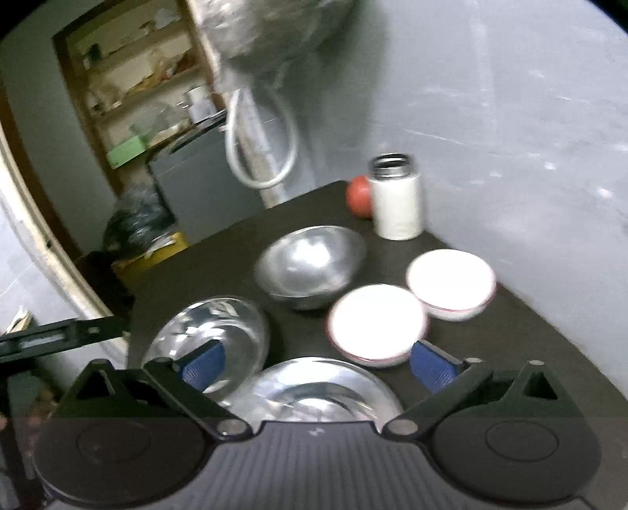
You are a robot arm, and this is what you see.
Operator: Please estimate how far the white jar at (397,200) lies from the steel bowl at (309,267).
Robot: Around 135 mm.
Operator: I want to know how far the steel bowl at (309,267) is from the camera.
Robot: Around 356 mm.
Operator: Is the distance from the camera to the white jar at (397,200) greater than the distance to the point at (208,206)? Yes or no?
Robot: No.
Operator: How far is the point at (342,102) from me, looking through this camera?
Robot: Around 423 mm.
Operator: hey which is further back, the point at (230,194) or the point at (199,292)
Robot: The point at (230,194).
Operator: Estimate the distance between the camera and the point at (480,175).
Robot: Around 246 mm.
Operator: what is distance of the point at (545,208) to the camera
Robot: Around 185 mm.
